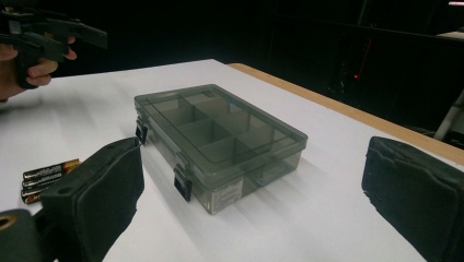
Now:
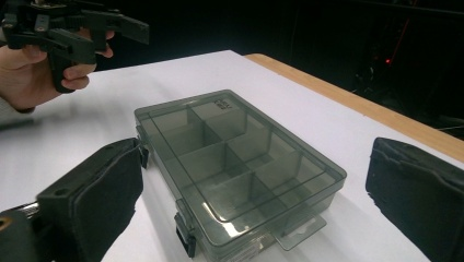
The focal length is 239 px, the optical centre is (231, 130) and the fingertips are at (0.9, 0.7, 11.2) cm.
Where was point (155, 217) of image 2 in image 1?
[156, 178]
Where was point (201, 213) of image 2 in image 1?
[198, 158]
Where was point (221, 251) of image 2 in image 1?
[213, 182]
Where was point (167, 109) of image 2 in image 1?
[163, 97]
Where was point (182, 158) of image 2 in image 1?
[179, 128]
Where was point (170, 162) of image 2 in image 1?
[169, 129]
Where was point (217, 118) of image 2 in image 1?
[204, 103]
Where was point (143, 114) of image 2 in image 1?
[143, 100]
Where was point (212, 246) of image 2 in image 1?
[207, 176]
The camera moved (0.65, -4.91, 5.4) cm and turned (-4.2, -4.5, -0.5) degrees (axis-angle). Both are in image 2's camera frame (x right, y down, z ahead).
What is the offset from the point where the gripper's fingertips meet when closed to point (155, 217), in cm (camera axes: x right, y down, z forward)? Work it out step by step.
In image 1: (156, 178)
Lens distortion: small
With the camera's turn undone = (156, 178) rotated by (4.2, 4.5, 0.5) degrees = (177, 159)
Parallax in y = 159 - 217 = -58 px
Pixels from centre = 159 - 130 = 29 px
Depth = (focal length * move down - pixels from centre * move ahead) / parallax = (239 * (-4.91) - 29 * 5.4) / (-58) = (-1173.49 - 156.6) / (-58) = -1330.09 / (-58) = 22.9 cm
Right of the camera = (x - centre x) * depth / focal length = (155 - 231) * 22.9 / 239 = -7.3 cm
Down from the camera = (y - centre y) * depth / focal length = (217 - 130) * 22.9 / 239 = 8.3 cm
From the fingertips = (right, down, depth) - fingertips = (-7.3, 8.3, 22.9) - (0.9, 0.7, 11.2) = (-8.2, 7.6, 11.7) cm
If I closed now, would that point be between the fingertips? no
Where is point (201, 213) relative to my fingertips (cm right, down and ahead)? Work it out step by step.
In image 1: (198, 158)
Lens distortion: small
With the camera's turn undone = (198, 158) rotated by (4.2, 4.5, 0.5) degrees = (217, 140)
Parallax in y = 140 - 213 = -73 px
Pixels from centre = 140 - 130 = 10 px
Depth = (focal length * move down - pixels from centre * move ahead) / parallax = (239 * (-4.91) - 10 * 5.4) / (-73) = (-1173.49 - 54) / (-73) = -1227.49 / (-73) = 16.8 cm
Right of the camera = (x - centre x) * depth / focal length = (201 - 231) * 16.8 / 239 = -2.1 cm
Down from the camera = (y - centre y) * depth / focal length = (213 - 130) * 16.8 / 239 = 5.8 cm
From the fingertips = (right, down, depth) - fingertips = (-2.1, 5.8, 16.8) - (0.9, 0.7, 11.2) = (-3.0, 5.1, 5.6) cm
If I closed now, would that point be between the fingertips? no
